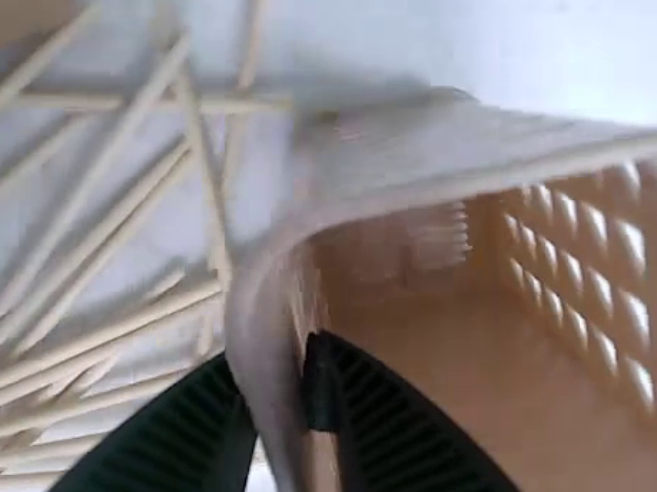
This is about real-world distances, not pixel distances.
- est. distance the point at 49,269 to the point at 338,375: 14.5 centimeters
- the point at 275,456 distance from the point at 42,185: 14.9 centimeters
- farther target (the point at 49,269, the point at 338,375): The point at 49,269
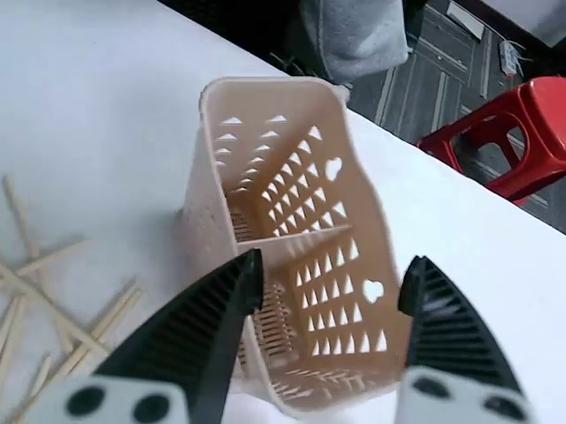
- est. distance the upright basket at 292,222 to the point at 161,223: 10.2 centimeters
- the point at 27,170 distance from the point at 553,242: 52.5 centimeters
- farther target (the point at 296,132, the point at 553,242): The point at 553,242
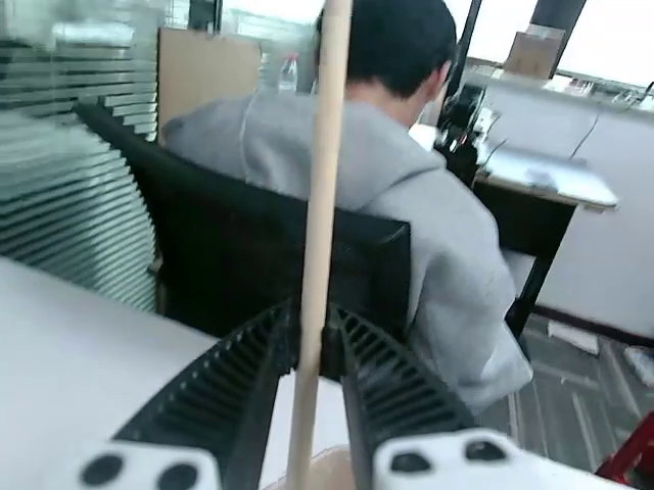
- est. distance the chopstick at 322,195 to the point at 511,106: 192.5 centimeters
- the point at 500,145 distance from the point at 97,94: 142.4 centimeters
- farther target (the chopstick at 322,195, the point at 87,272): The point at 87,272
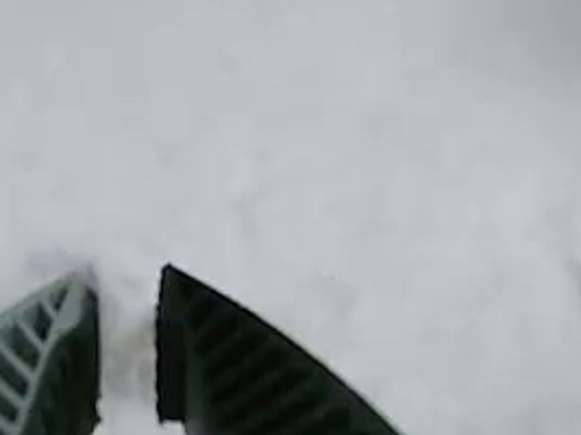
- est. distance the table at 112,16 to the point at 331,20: 6.9 centimeters
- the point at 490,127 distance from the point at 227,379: 16.4 centimeters
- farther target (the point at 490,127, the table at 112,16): The table at 112,16
